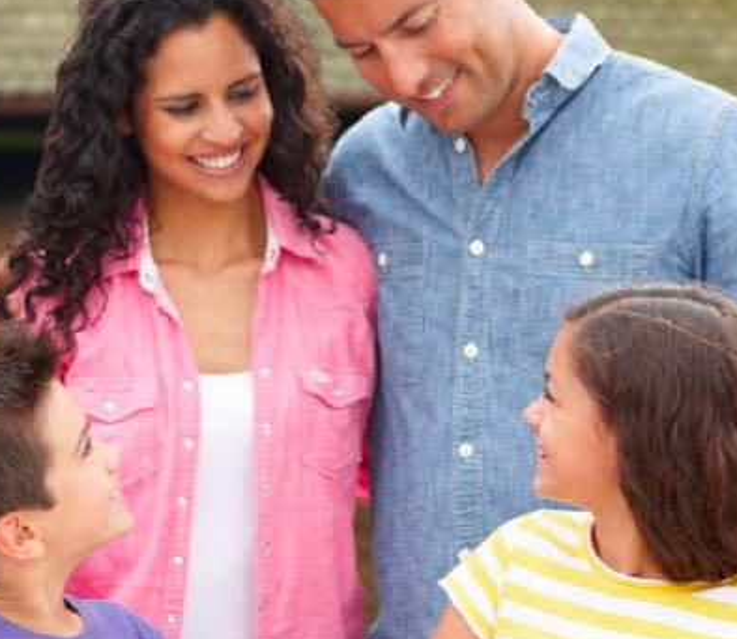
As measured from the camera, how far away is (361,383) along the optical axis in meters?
2.85

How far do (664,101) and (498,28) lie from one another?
24 centimetres

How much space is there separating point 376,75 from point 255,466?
0.54m

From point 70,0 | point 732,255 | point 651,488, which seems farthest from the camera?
point 70,0

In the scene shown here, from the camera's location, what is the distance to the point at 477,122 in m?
2.80

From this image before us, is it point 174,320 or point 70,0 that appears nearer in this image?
point 174,320

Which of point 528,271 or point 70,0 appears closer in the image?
point 528,271

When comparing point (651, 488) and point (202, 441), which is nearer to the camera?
point (651, 488)

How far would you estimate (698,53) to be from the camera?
12029 millimetres

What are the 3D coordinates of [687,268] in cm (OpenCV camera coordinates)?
(41, -7, 274)

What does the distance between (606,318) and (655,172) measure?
21.2 inches

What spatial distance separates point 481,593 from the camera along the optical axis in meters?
2.32

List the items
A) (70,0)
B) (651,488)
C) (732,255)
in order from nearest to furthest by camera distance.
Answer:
(651,488) < (732,255) < (70,0)

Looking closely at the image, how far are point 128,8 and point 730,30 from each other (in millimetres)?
9938

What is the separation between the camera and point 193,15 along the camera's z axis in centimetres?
281

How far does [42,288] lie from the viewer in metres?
2.81

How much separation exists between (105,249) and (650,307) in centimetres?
86

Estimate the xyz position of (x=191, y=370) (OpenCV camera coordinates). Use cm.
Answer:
(-23, 7, 275)

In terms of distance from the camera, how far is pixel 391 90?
2.76 m

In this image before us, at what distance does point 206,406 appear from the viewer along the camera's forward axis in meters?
2.75

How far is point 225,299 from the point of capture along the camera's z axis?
284 centimetres

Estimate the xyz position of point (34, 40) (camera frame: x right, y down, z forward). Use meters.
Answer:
(-1.62, -1.35, 10.28)

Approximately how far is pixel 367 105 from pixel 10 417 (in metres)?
7.40
